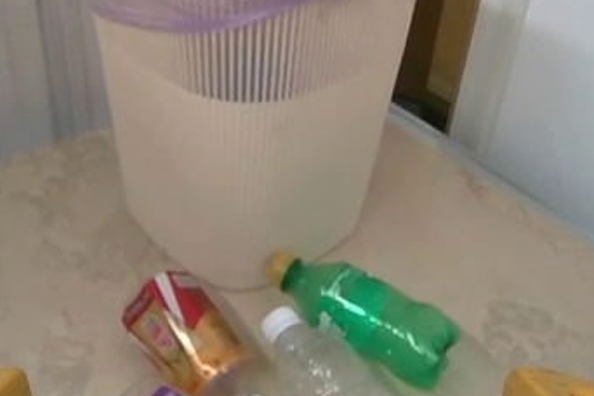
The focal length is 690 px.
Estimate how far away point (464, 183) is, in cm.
76.2
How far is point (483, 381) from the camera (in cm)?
53.9
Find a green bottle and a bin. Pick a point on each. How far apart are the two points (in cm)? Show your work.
Green bottle: pixel (402, 332), depth ~ 51.8 cm
Bin: pixel (252, 61), depth ~ 46.9 cm
Difference across the image ~ 22.8 cm
Depth difference = 51.8 - 46.9 = 4.9 cm
Total distance = sqrt(difference across the image**2 + depth difference**2) = sqrt(22.8**2 + 4.9**2) = 23.3 cm
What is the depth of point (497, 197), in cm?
74.3
